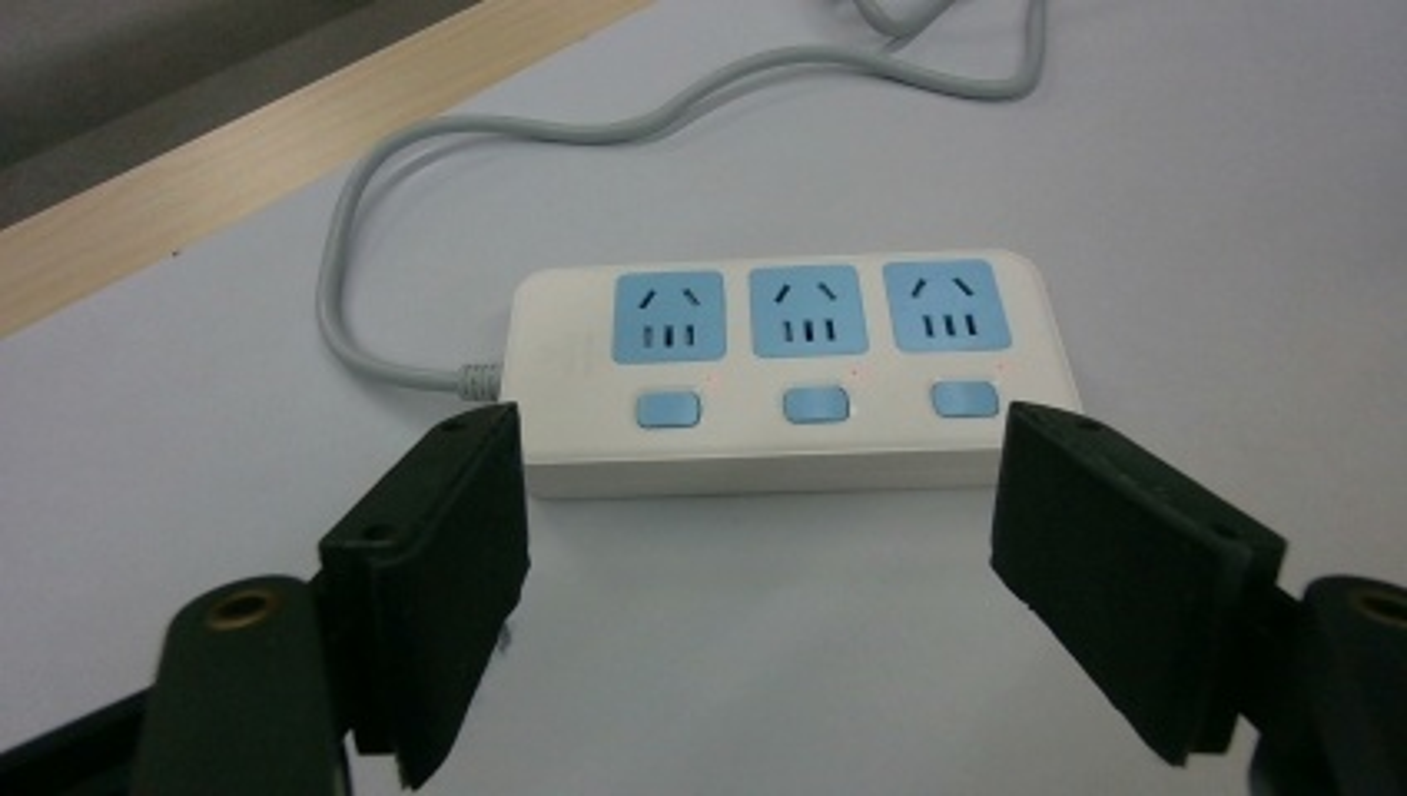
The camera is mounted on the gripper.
Would you mind estimating how wide the power strip located at 814,373 is?
About 7.2 cm
What depth does the camera see the power strip located at 814,373 at?
About 20.8 cm
Measure the power strip located at 814,373 for me, longest side.
About 16.3 cm
